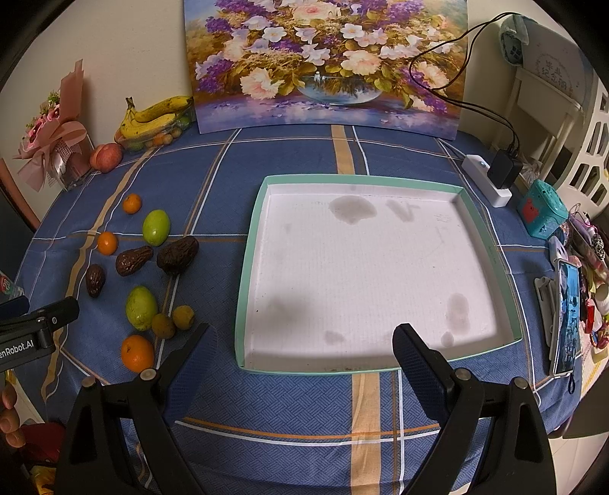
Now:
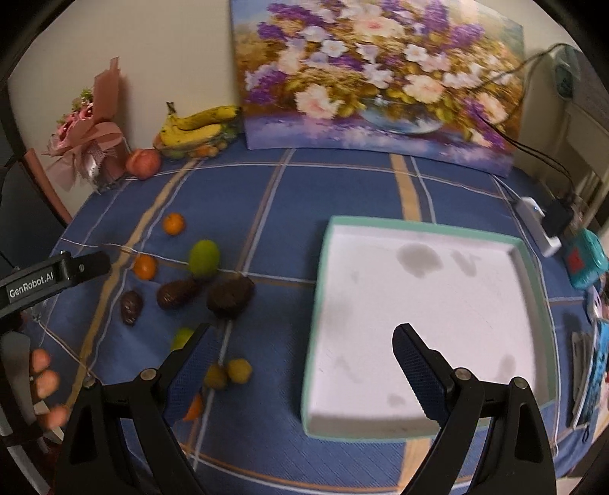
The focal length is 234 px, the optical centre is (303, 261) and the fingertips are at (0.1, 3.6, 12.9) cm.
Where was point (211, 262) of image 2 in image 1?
[161, 229]
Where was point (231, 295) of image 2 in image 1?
[177, 253]
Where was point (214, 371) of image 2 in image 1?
[162, 320]
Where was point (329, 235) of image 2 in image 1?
[263, 194]
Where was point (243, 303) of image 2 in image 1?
[188, 259]
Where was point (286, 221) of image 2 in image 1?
[228, 188]
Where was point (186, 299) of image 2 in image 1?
[140, 263]
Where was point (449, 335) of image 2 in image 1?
[387, 275]
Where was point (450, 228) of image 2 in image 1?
[382, 179]
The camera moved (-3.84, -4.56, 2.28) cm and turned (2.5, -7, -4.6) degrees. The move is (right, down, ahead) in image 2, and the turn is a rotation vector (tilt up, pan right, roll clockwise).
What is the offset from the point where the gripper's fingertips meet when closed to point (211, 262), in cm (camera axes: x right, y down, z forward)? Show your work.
In image 1: (161, 229)
Lens distortion: too large to triangulate
Estimated depth ≈ 25.6 cm
Right of the camera ≈ -10.7 cm
Down from the camera ≈ 0.1 cm
Offset = (right, down, depth) - fingertips = (-10.7, 0.1, 25.6) - (0.1, 3.6, 12.9) = (-10.8, -3.5, 12.7) cm
Would the fingertips close on that exact spot? no
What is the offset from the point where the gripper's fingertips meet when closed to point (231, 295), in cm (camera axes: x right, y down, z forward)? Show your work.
In image 1: (177, 253)
Lens distortion: too large to triangulate
Estimated depth ≈ 22.9 cm
Right of the camera ≈ -7.3 cm
Down from the camera ≈ 3.4 cm
Offset = (right, down, depth) - fingertips = (-7.3, 3.4, 22.9) - (0.1, 3.6, 12.9) = (-7.4, -0.2, 10.0) cm
Would the fingertips close on that exact spot? no
